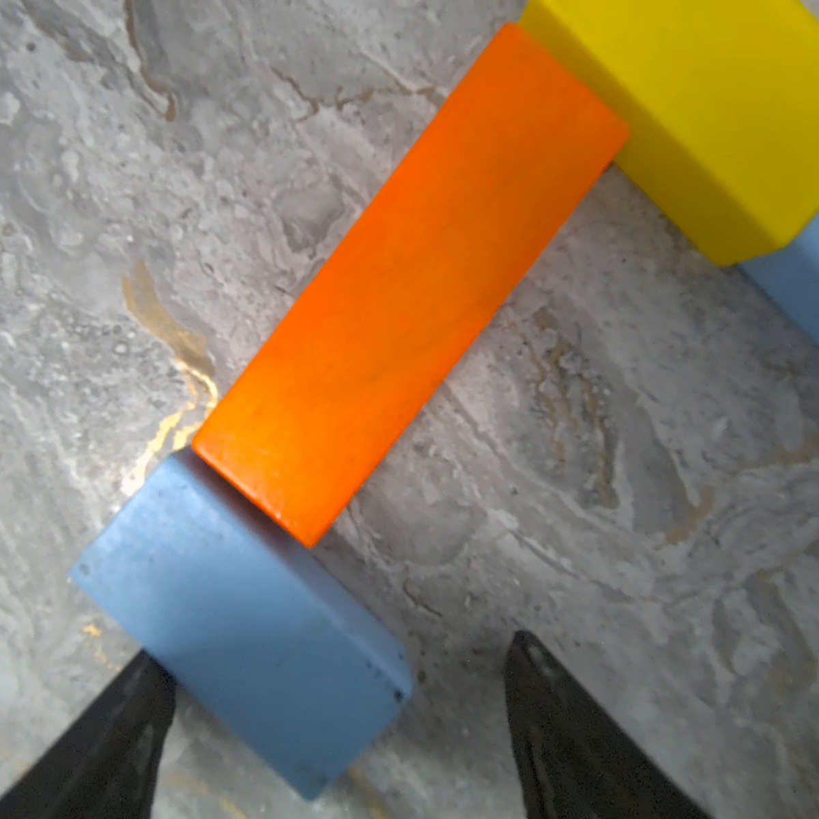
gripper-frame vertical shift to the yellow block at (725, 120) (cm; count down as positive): -9
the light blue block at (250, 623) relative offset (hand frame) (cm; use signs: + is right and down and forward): [-2, -2, +0]
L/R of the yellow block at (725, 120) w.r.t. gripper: right
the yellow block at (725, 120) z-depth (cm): 8
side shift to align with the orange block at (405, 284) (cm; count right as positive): +1
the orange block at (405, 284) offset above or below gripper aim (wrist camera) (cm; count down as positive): -7
